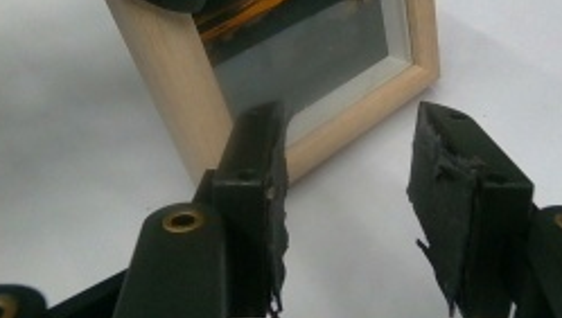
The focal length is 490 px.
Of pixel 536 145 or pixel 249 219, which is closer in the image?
pixel 249 219

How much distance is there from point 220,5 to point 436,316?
0.13 metres

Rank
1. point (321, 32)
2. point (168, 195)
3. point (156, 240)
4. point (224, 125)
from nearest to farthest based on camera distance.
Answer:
point (156, 240) < point (224, 125) < point (321, 32) < point (168, 195)

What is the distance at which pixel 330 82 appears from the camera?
0.20 metres

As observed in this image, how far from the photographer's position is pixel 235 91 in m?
0.17

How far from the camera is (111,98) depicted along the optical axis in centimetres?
24.5

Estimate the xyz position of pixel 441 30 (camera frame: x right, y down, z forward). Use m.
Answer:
(0.087, -0.070, 0.259)

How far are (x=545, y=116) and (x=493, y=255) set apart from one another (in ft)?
0.58

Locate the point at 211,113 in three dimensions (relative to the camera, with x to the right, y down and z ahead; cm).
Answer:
(-2.2, -1.4, 15.5)

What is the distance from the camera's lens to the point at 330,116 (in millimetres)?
199

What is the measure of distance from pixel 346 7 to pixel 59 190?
0.467ft

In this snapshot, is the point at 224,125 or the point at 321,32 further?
the point at 321,32

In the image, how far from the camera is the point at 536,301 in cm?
6.6

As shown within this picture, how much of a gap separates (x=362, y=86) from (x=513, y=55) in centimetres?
9.6

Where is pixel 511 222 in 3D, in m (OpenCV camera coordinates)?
(0.033, 0.009, 0.070)

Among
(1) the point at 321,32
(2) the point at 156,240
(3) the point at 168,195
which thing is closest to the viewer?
(2) the point at 156,240

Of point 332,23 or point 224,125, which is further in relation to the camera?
point 332,23

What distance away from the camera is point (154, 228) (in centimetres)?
7.2

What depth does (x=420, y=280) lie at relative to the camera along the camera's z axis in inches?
7.05

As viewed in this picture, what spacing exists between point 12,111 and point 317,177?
0.15 meters

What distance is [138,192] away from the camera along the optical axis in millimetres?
211

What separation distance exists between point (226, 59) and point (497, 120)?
131 millimetres

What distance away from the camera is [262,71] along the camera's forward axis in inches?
6.82
